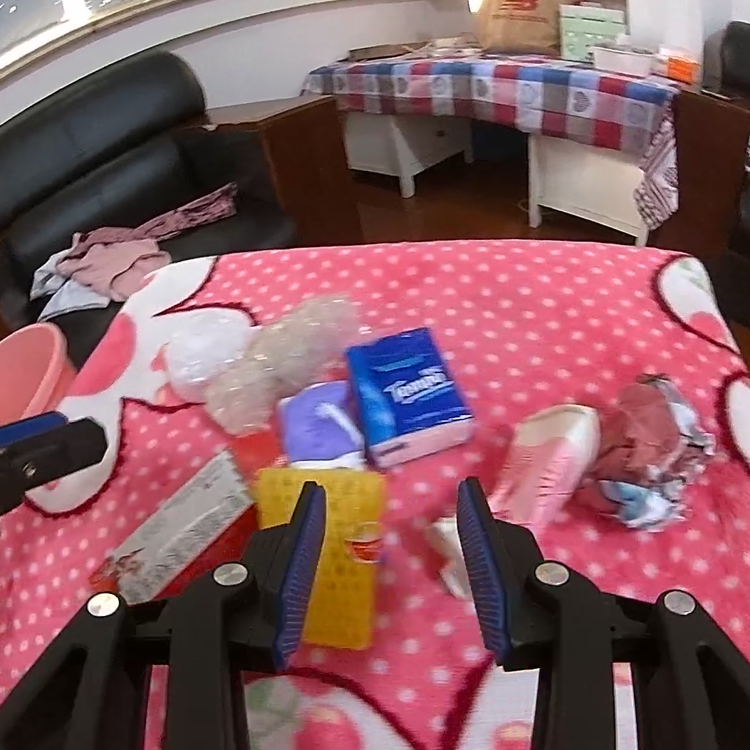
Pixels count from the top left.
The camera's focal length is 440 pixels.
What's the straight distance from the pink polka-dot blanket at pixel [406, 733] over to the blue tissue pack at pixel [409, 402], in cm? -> 15.8 cm
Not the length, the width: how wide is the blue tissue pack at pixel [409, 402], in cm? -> 5.2 cm
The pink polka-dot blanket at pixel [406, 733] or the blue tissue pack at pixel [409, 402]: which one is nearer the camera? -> the pink polka-dot blanket
